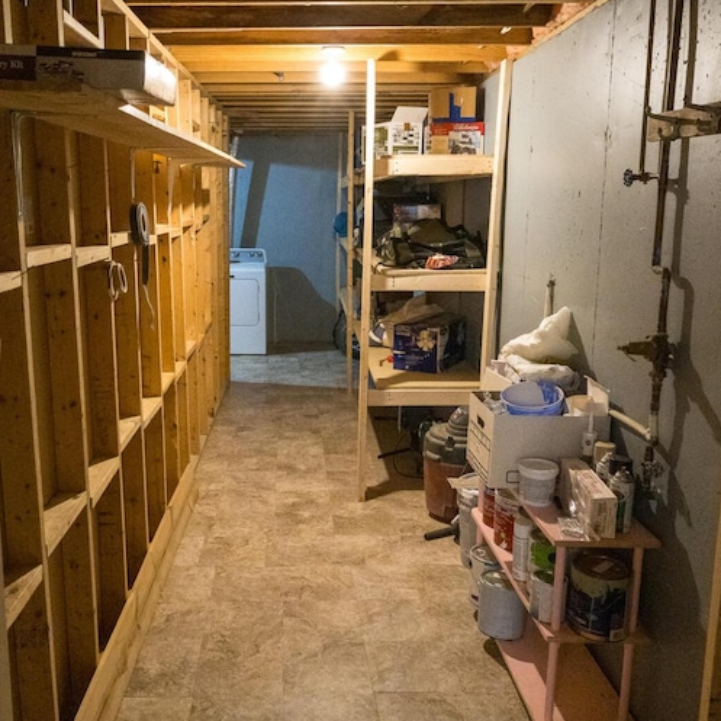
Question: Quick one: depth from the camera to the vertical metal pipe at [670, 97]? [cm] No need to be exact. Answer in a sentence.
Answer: The z-distance from the camera to the vertical metal pipe at [670, 97] is 184 centimetres.

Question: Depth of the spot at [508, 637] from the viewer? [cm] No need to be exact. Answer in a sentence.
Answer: The spot at [508, 637] lies at roughly 230 centimetres from the camera.

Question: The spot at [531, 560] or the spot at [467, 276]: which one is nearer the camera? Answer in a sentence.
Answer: Between the spot at [531, 560] and the spot at [467, 276], the lens is nearest to the spot at [531, 560].

